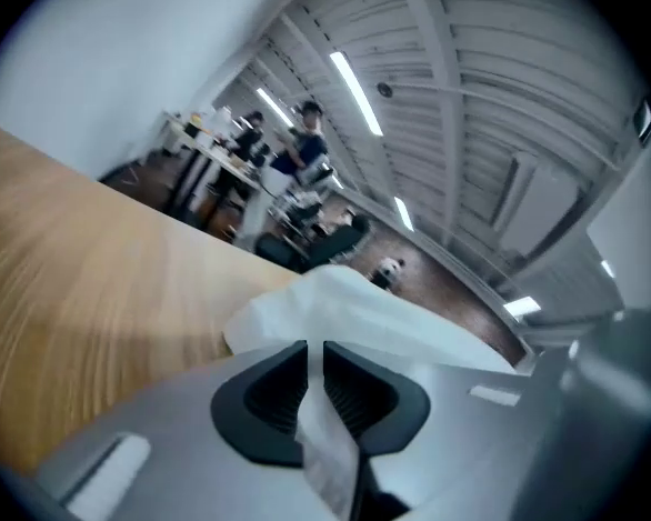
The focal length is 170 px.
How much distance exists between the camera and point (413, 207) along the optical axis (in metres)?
3.818

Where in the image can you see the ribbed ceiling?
(481, 79)

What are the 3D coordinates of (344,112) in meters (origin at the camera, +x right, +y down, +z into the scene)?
(0.449, -3.049, 2.817)

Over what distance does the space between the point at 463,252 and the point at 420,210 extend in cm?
139.9

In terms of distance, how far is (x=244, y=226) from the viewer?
151.6 cm

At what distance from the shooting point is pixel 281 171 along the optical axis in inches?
58.98

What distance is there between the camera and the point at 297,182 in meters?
1.615

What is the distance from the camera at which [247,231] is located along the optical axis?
1.524 meters

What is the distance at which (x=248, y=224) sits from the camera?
1519mm

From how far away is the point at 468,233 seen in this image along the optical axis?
2737 mm

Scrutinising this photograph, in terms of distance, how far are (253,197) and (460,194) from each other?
9.966ft

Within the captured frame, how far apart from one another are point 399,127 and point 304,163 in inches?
78.94

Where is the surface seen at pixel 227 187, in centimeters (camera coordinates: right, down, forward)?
(-92.4, -70.5, 137.0)

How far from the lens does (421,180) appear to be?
2.862 meters
